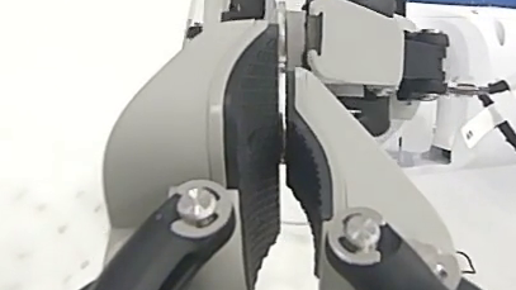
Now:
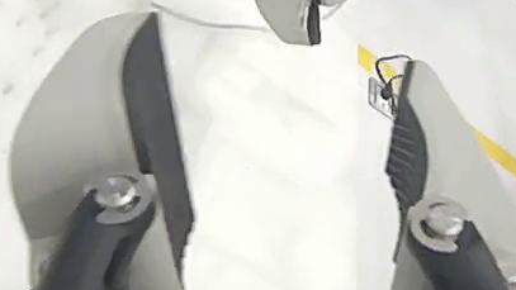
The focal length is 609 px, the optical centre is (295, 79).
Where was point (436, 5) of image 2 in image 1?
[489, 198]
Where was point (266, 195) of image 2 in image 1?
out of view
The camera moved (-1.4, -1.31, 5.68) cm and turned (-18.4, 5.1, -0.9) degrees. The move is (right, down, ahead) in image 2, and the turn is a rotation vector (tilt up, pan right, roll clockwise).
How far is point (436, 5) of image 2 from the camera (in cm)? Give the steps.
Match in image 1: (489, 198)
Lens distortion: small
Without the rotation = (489, 198) rotated by (18.4, -5.1, 0.9) degrees = (428, 2)
Parallax in x = 428 - 436 = -8 px, too small to triangulate
Depth ≈ 262.5 cm
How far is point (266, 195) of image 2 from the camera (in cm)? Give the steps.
Match in image 1: out of view, so can't triangulate
Depth ≈ 36.4 cm
